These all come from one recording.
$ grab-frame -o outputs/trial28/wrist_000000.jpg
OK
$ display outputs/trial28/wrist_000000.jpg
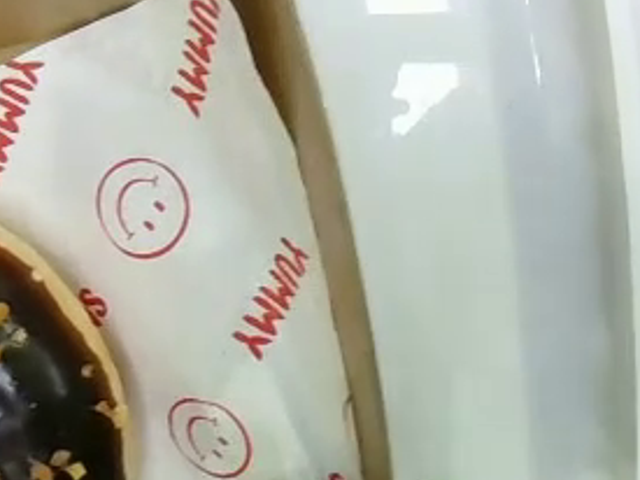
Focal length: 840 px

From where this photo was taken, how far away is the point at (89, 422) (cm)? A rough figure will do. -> 13 cm
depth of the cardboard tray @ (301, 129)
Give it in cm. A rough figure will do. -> 14 cm
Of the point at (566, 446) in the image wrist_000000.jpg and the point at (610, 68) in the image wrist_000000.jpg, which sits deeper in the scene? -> the point at (566, 446) in the image wrist_000000.jpg
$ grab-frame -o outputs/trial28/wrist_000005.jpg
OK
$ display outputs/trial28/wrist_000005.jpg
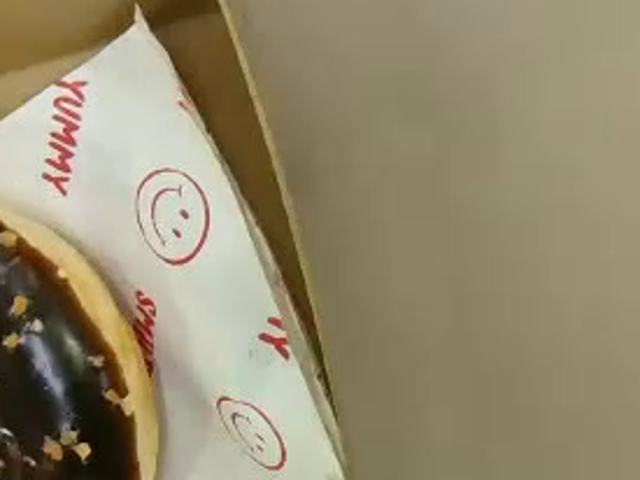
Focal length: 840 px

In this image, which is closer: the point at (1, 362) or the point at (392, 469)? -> the point at (1, 362)
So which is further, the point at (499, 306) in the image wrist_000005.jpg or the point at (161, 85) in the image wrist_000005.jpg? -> the point at (499, 306) in the image wrist_000005.jpg
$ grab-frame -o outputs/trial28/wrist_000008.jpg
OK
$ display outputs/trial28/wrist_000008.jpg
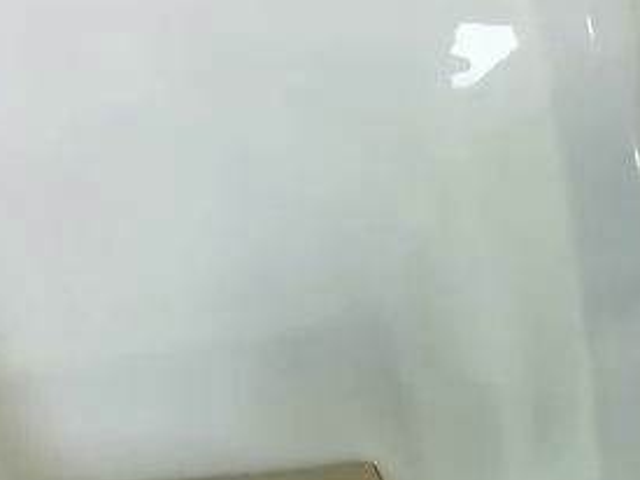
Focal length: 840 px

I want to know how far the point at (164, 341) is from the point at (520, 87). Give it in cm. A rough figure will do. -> 8 cm
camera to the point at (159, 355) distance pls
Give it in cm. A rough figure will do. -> 16 cm
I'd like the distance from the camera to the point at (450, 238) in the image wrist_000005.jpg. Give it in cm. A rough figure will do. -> 29 cm
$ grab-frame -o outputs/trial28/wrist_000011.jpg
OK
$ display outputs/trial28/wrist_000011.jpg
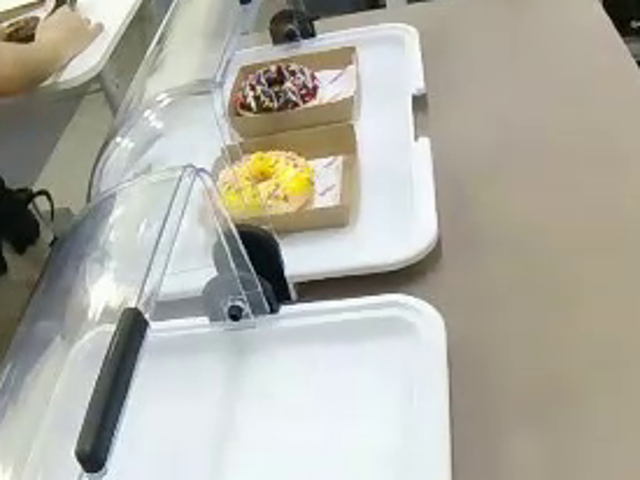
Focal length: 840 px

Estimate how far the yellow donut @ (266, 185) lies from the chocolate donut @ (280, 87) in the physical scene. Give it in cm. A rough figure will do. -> 18 cm
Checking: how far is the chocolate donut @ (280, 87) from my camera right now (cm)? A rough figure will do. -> 92 cm
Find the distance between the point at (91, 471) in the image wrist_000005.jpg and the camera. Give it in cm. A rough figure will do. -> 15 cm
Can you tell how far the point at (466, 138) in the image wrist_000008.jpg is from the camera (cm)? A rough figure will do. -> 14 cm
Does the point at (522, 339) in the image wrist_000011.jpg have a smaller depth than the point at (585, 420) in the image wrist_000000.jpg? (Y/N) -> N
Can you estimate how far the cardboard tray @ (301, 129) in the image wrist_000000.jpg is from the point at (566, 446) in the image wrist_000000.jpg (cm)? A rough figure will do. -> 8 cm
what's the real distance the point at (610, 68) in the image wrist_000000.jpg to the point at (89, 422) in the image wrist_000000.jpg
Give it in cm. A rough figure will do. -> 10 cm
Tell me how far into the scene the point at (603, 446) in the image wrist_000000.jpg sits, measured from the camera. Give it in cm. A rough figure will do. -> 15 cm
